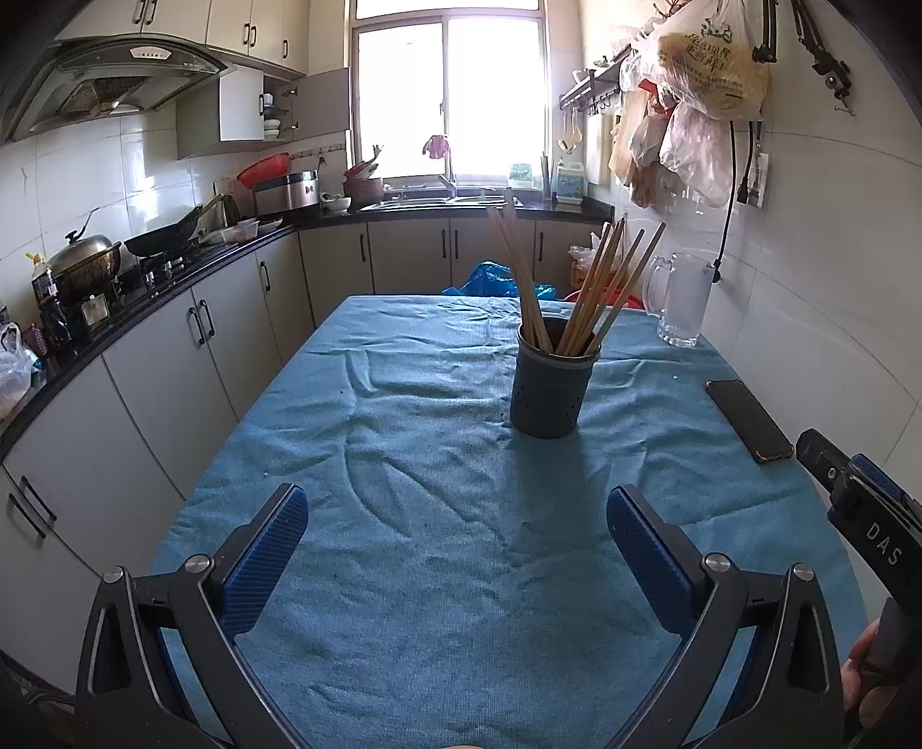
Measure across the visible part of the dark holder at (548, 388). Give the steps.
True size: about 7.1 cm
Edges: (514, 377), (583, 399)
Size in the image = sqrt((583 - 514)^2 + (399 - 377)^2) = 72 px
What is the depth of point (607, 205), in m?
1.350
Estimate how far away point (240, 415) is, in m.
1.148
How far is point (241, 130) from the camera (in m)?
1.105
